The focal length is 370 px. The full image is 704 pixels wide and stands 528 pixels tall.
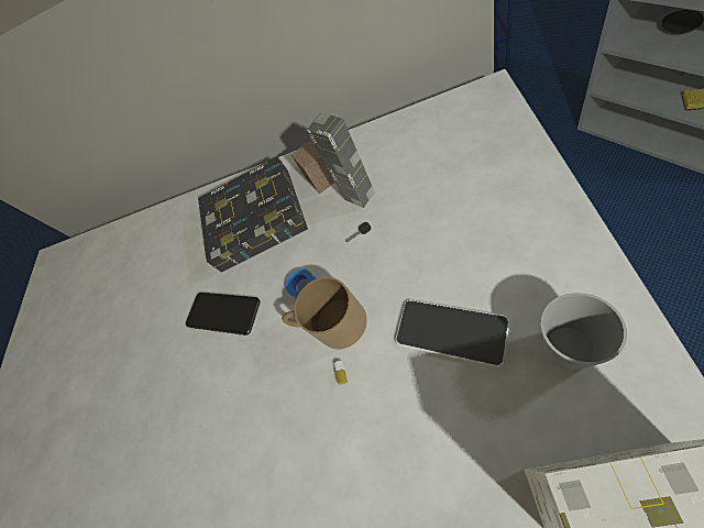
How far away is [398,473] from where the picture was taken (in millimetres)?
494

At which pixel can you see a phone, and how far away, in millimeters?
(223, 312), 698 millimeters

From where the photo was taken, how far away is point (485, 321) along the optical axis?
539 millimetres

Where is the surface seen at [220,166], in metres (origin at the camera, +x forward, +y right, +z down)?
(0.983, -0.348, -0.257)

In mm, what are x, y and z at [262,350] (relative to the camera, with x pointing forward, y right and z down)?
(644, -156, 150)

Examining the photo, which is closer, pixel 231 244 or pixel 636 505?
pixel 636 505

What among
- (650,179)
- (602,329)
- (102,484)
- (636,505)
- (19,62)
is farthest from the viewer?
(650,179)

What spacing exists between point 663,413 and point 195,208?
0.91 metres

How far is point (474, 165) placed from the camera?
678 mm

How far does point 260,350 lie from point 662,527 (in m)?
0.54

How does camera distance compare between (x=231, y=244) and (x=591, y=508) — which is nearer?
(x=591, y=508)

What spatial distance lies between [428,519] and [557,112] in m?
1.87

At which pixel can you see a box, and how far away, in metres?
(341, 157), 0.603 metres

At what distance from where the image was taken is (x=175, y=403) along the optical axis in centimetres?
65.2

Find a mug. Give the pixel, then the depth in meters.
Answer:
(327, 311), 0.634 meters

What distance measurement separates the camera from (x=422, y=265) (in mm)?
620

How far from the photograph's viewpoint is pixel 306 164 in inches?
27.84

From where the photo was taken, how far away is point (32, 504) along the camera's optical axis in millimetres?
651

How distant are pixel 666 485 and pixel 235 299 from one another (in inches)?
24.81

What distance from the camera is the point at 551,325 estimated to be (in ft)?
1.60
